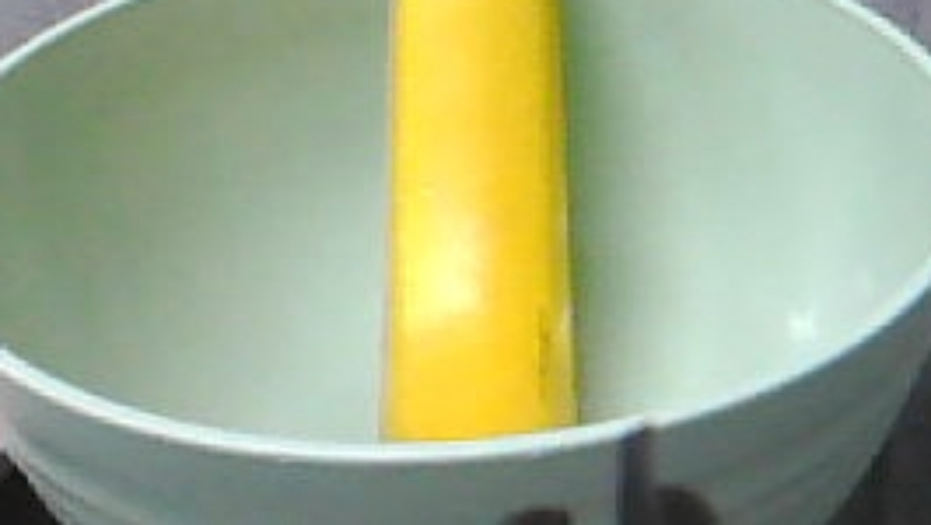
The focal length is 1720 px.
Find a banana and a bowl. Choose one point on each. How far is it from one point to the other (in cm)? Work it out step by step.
Banana: pixel (474, 229), depth ≈ 35.6 cm
Bowl: pixel (148, 201), depth ≈ 38.7 cm
Difference in the image plane ≈ 7.5 cm
Depth difference = 38.7 - 35.6 = 3.1 cm
Straight-line distance = √(difference in the image plane² + depth difference²) = √(7.5² + 3.1²) = 8.1 cm
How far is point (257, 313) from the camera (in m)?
0.401
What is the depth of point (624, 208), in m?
0.422
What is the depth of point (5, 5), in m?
0.619
